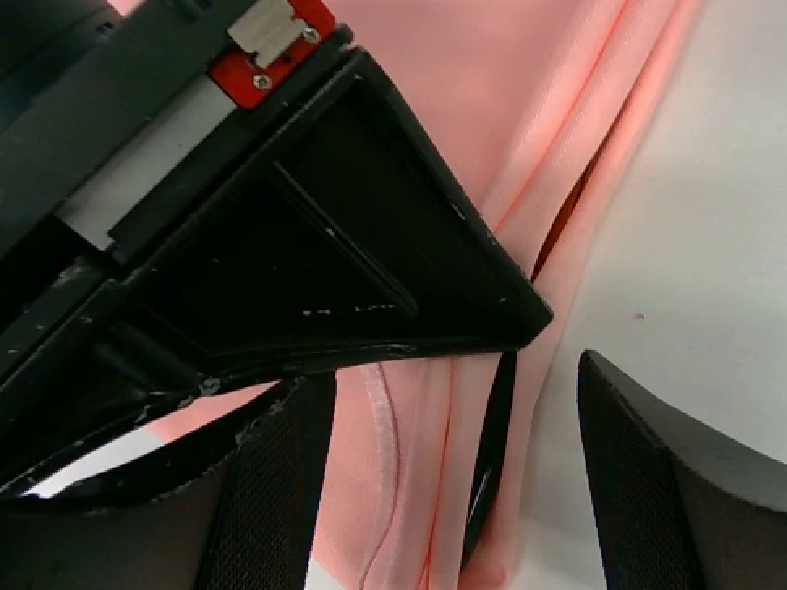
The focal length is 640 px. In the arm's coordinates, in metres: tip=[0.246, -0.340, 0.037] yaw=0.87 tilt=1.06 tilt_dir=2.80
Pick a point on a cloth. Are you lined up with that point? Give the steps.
Cloth: pixel (525, 18)
Spot straight below the gripper: (450, 367)
Offset right in the picture ≈ 0.010 m
Offset up in the picture ≈ 0.094 m
Picture right, in the arm's axes = (cos(yaw), sin(yaw)) = (cos(0.87), sin(0.87)) = (0.645, 0.764)
Picture up, in the arm's axes = (-sin(yaw), cos(yaw)) = (-0.764, 0.645)
Move = offset right × picture right + offset up × picture up = 0.010 × (0.645, 0.764) + 0.094 × (-0.764, 0.645) = (-0.065, 0.068) m
New position = tip + move = (0.246, -0.340) + (-0.065, 0.068) = (0.181, -0.272) m
Distance to move = √((-0.065)² + 0.068²) = 0.094 m
Lined up (within 0.02 m)? 0.094 ≥ 0.02, so no
